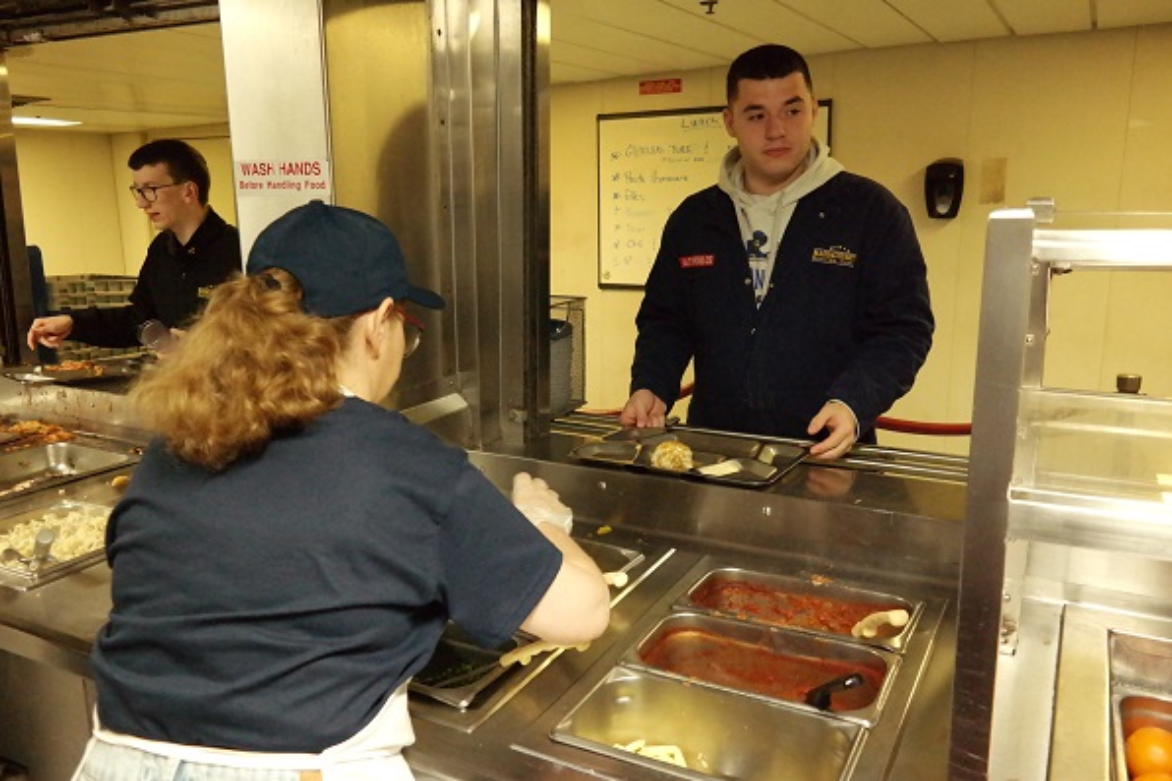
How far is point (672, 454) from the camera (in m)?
1.895
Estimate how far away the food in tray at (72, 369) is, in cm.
291.2
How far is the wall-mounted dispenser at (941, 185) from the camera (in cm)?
407.8
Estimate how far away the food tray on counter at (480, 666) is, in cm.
136.1
